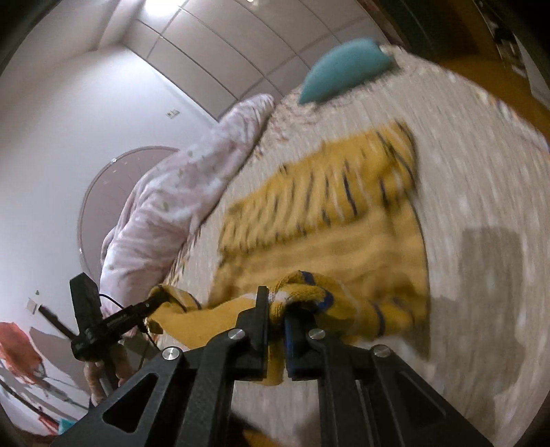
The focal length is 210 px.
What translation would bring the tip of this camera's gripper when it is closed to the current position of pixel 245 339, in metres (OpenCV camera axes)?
(-0.011, 0.004, -0.054)

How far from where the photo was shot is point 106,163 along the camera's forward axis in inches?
57.19

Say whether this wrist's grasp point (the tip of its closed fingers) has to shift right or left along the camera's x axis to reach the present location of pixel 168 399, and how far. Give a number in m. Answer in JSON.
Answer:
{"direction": "left", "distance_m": 0.033}

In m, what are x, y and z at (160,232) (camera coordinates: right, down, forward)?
(-0.446, -0.012, 0.767)

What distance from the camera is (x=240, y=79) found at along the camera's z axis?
75.14 inches

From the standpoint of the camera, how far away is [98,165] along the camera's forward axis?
139.7 cm

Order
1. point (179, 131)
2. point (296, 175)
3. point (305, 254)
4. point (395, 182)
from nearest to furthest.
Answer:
point (395, 182)
point (305, 254)
point (296, 175)
point (179, 131)

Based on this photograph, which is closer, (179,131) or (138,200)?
(138,200)

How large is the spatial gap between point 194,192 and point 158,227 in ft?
0.655

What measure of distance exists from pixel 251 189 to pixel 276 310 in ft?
1.888

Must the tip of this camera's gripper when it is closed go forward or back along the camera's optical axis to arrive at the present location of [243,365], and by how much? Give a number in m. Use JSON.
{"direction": "back", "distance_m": 0.064}

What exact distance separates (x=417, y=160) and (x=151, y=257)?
87.4cm

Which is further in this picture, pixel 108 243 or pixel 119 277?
pixel 108 243

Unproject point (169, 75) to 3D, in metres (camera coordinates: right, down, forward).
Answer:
(-1.299, -2.037, 1.876)

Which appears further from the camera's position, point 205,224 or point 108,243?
point 108,243

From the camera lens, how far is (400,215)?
0.707 ft

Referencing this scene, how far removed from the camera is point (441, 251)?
0.511 ft

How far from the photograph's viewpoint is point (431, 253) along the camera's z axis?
0.164 m

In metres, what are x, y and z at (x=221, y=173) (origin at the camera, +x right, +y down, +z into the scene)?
(-0.213, -0.265, 0.859)

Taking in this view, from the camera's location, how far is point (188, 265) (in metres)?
0.633

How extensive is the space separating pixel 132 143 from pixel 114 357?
2.155 metres

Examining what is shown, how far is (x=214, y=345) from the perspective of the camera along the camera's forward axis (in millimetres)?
70

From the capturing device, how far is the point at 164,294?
0.312 meters

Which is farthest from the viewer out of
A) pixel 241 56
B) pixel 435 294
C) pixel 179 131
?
pixel 179 131

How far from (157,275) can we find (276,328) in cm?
82.2

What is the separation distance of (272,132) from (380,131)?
0.787 metres

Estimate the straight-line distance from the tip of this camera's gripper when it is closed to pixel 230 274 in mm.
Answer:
278
